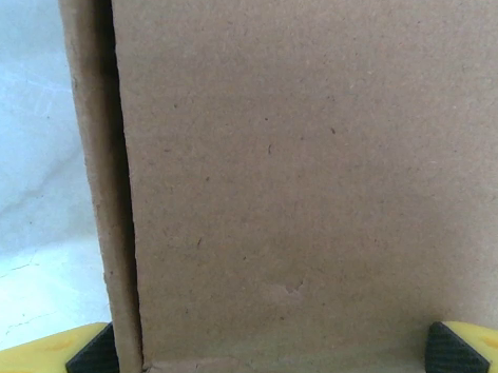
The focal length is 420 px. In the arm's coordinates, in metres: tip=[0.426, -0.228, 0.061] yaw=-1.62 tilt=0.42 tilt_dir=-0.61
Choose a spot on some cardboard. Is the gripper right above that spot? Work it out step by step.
Cardboard: pixel (341, 144)
Going straight down, the gripper lands at: (275, 344)
Gap right in the image: about 0.012 m
Gap up in the image: about 0.045 m
Image right, in the arm's axes = (cos(yaw), sin(yaw)) = (cos(-1.62), sin(-1.62)) = (-0.049, -0.999)
Image up, in the arm's axes = (-sin(yaw), cos(yaw)) = (0.999, -0.049)
Move = gap right * image right + gap up * image up = 0.012 * (-0.049, -0.999) + 0.045 * (0.999, -0.049) = (0.044, -0.014) m
Goal = tip + move = (0.426, -0.228) + (0.044, -0.014) = (0.470, -0.242) m
Length of the move = sqrt(0.044^2 + (-0.014)^2) = 0.046 m
Lined up (within 0.02 m)? 0.046 >= 0.02, so no
